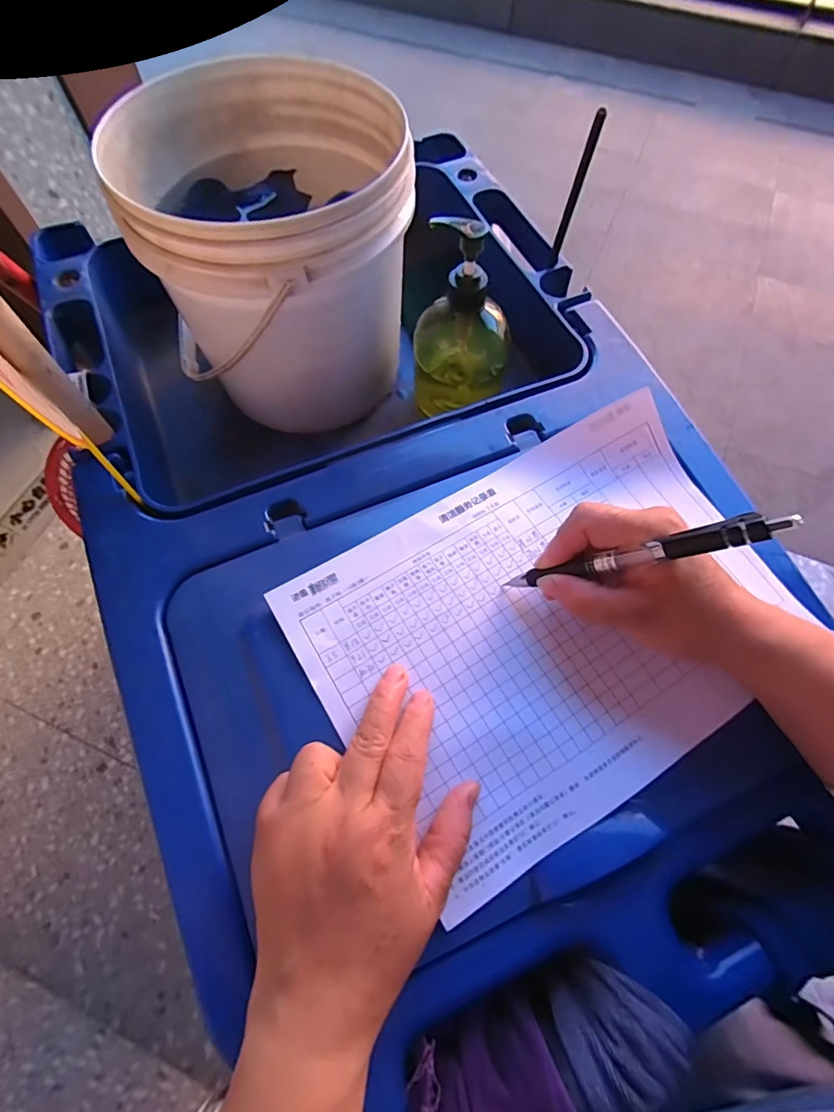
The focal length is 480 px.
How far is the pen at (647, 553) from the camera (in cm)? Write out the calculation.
Opposite edges: (503, 585), (800, 517)
Real size parallel to the image plane ≈ 16.0 cm
Apparent size = √((800 − 503)² + (585 − 517)²) = 305 px
Distance = focal length × real size ÷ apparent size = 480 × 16.0 ÷ 305 = 25.2 cm
